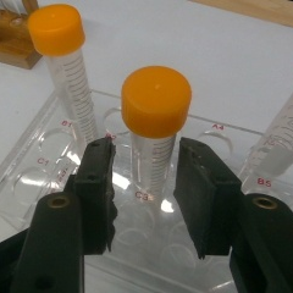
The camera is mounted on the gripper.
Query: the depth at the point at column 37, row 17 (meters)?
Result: 0.099
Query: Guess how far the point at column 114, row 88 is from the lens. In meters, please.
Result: 0.247
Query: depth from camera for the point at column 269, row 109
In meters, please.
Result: 0.239
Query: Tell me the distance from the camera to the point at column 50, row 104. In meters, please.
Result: 0.137
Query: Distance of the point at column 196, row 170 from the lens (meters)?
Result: 0.083
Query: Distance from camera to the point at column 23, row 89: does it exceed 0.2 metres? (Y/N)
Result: Y
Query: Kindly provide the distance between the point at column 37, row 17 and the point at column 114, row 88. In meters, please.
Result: 0.148
